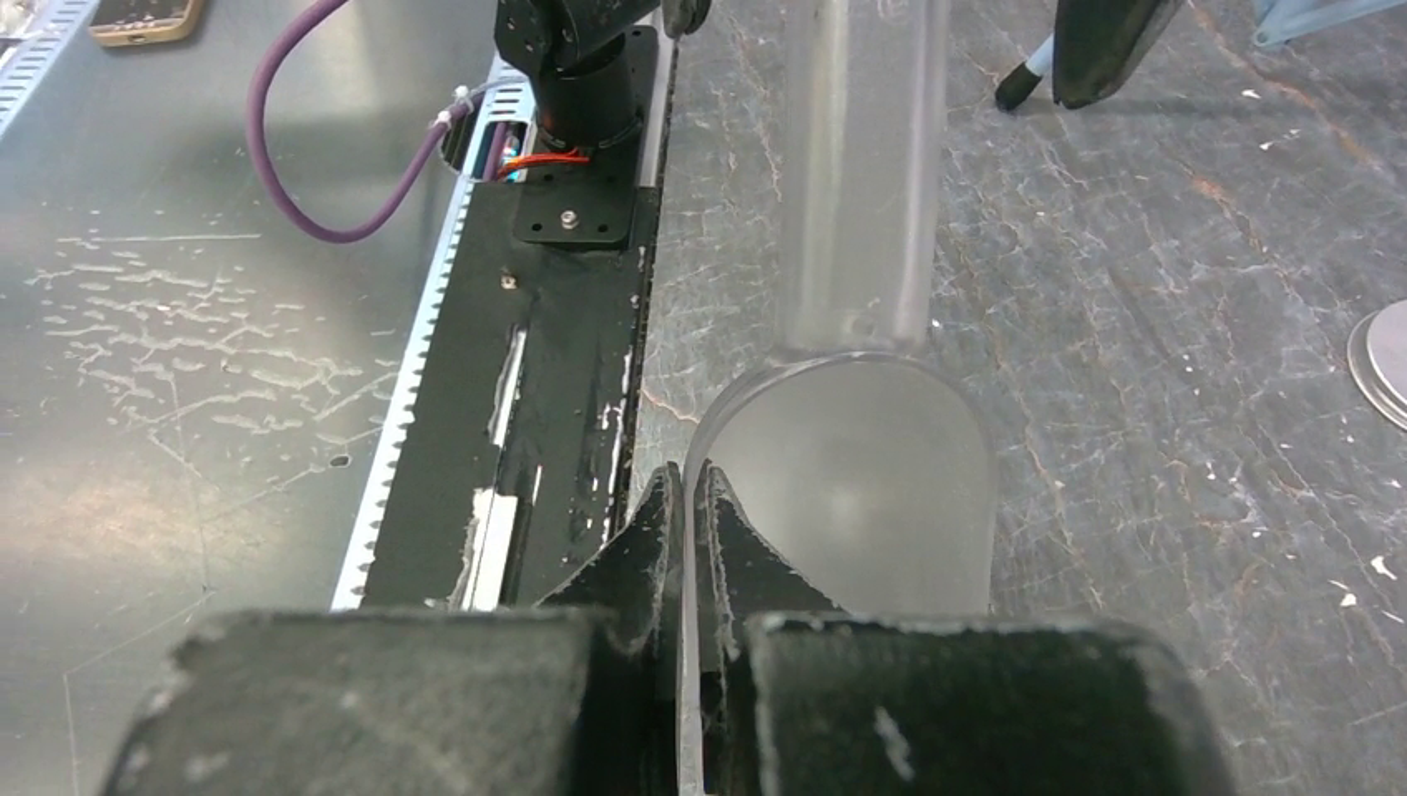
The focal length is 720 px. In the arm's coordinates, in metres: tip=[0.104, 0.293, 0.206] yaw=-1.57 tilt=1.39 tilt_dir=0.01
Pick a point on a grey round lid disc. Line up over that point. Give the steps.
Grey round lid disc: pixel (1379, 332)
Going straight down, the gripper lands at: (708, 647)
Offset right in the image ≈ 0.348 m
Offset up in the image ≈ 0.151 m
Image right, in the arm's axes = (cos(yaw), sin(yaw)) = (cos(-1.57), sin(-1.57)) = (0.001, -1.000)
Image up, in the arm's axes = (-sin(yaw), cos(yaw)) = (1.000, 0.001)
Move = offset right × image right + offset up × image up = 0.348 × (0.001, -1.000) + 0.151 × (1.000, 0.001) = (0.151, -0.348) m
Target = tip + move = (0.104, 0.293) + (0.151, -0.348) = (0.255, -0.055) m
Length of the move = √(0.151² + (-0.348)²) = 0.379 m
Already lined up (within 0.02 m)? 0.379 ≥ 0.02, so no
